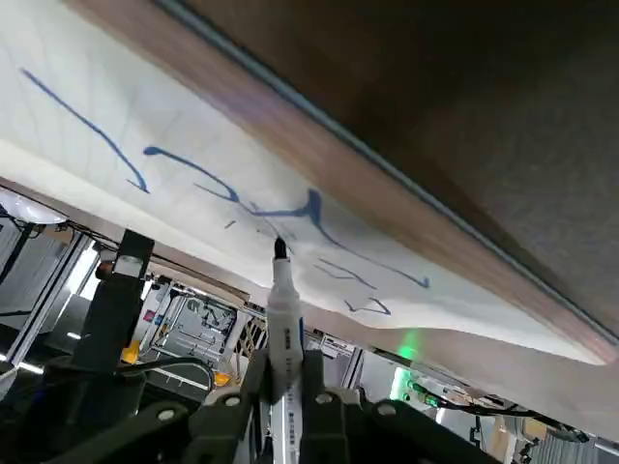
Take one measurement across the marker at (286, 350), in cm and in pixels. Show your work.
Actual size ≈ 1.2 cm
Edges: (269, 351), (302, 350)
Size in pixels = √((302 - 269)² + (351 - 350)²) = 33 px
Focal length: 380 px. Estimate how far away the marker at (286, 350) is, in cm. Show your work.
Depth = focal length · actual size / size in pixels = 380 · 1.2 / 33 = 13.8 cm
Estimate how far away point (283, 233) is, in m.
0.13
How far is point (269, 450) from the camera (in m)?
0.14
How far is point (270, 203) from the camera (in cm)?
10.2
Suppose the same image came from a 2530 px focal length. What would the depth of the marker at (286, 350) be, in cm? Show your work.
Depth = focal length · actual size / size in pixels = 2530 · 1.2 / 33 = 92.0 cm
